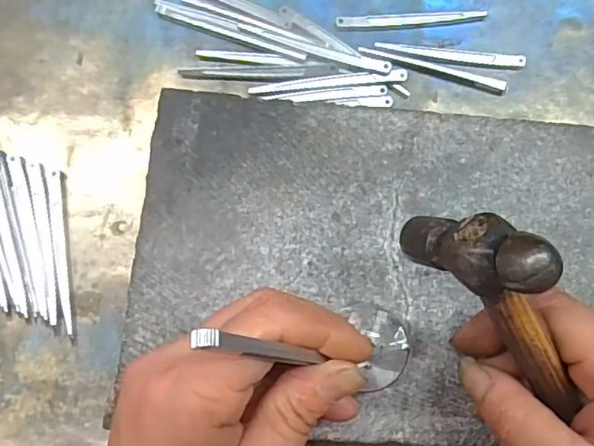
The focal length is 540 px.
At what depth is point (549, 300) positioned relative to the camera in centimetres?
18.7

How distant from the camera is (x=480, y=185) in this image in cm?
24.6

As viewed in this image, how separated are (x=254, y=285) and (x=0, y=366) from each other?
15.5 cm

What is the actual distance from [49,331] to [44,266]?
3.5 cm

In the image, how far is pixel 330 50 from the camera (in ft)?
1.028

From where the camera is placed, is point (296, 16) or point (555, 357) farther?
point (296, 16)

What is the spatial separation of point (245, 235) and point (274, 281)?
0.025 meters

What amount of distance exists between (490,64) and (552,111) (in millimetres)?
47

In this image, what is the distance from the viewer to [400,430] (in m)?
0.234

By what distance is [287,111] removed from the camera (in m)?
0.257

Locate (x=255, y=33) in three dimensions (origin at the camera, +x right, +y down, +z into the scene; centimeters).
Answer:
(-2.3, -10.8, 31.9)

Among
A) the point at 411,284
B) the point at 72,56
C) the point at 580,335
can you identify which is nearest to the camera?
the point at 580,335

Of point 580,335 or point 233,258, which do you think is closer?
point 580,335

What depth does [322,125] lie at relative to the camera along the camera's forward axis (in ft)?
0.836

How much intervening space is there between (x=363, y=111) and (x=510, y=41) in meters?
0.126

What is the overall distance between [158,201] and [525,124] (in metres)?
0.175

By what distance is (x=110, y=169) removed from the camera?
321 millimetres

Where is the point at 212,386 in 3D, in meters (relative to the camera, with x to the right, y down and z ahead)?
(-0.025, 0.049, 0.165)

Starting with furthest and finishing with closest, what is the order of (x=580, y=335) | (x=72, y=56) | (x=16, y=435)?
(x=72, y=56), (x=16, y=435), (x=580, y=335)

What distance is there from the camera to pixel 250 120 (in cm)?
25.7

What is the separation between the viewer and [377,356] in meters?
0.219

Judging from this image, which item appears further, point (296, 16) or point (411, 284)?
point (296, 16)

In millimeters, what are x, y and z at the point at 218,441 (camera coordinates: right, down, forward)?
(-23, 67, 168)
